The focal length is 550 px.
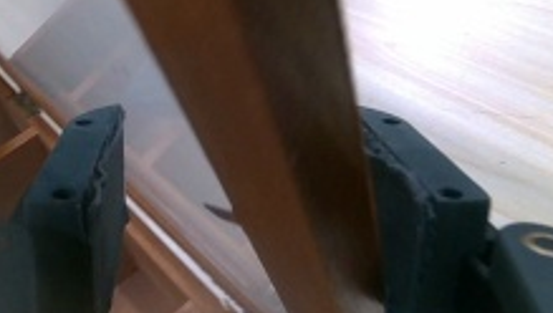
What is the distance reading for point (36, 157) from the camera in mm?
253

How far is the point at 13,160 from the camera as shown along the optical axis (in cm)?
24.7

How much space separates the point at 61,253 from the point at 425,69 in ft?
0.95

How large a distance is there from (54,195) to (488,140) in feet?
0.84

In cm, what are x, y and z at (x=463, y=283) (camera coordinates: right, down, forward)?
(2.4, 1.7, 7.9)

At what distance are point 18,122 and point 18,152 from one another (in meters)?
0.04

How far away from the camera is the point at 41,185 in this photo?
0.240 ft

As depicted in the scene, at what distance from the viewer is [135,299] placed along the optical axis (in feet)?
0.81

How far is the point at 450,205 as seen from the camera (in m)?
0.07

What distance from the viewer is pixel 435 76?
32.4cm

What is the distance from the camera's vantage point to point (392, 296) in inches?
3.39

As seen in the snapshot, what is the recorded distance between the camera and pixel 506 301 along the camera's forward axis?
6.9 centimetres

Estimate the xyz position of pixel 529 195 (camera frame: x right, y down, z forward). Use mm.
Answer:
(110, 17, 268)

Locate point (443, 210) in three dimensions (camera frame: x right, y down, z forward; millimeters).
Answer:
(21, 7, 75)

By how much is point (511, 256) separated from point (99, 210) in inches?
2.06

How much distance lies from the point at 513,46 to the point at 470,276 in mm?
290

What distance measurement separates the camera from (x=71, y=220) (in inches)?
2.73
